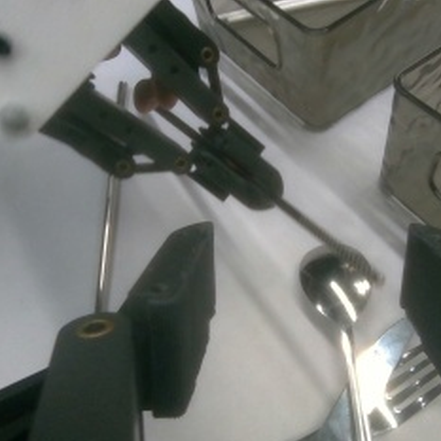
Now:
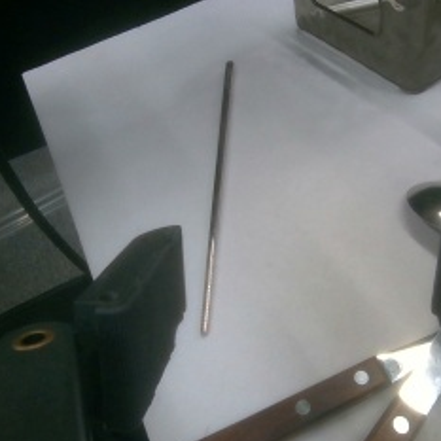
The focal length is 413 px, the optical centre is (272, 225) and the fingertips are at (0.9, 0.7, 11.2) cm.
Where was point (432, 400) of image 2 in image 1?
out of view
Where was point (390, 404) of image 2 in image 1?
out of view
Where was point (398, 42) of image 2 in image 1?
[297, 81]
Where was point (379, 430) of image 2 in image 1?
out of view
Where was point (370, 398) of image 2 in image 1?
out of view
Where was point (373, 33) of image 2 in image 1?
[274, 64]
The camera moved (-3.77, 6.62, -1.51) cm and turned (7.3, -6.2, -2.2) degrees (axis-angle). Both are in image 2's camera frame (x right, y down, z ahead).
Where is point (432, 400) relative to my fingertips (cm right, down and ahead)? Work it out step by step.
Same point in image 1: out of view, so can't triangulate
Depth ≈ 16.1 cm
Right of the camera = (x - centre x) × depth / focal length = (432 - 272) × 16.1 / 413 = 6.2 cm
Down from the camera = (y - centre y) × depth / focal length = (400 - 225) × 16.1 / 413 = 6.8 cm
Offset = (right, down, depth) - fingertips = (6.2, 6.8, 16.1) - (0.9, 0.7, 11.2) = (5.3, 6.1, 4.9) cm
Would the fingertips close on that exact spot? no
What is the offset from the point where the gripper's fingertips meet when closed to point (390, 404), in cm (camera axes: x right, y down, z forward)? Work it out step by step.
Same point in image 1: out of view, so can't triangulate
Depth ≈ 16.1 cm
Right of the camera = (x - centre x) × depth / focal length = (390 - 272) × 16.1 / 413 = 4.6 cm
Down from the camera = (y - centre y) × depth / focal length = (404 - 225) × 16.1 / 413 = 7.0 cm
Offset = (right, down, depth) - fingertips = (4.6, 7.0, 16.1) - (0.9, 0.7, 11.2) = (3.7, 6.3, 4.9) cm
Would the fingertips close on that exact spot? no
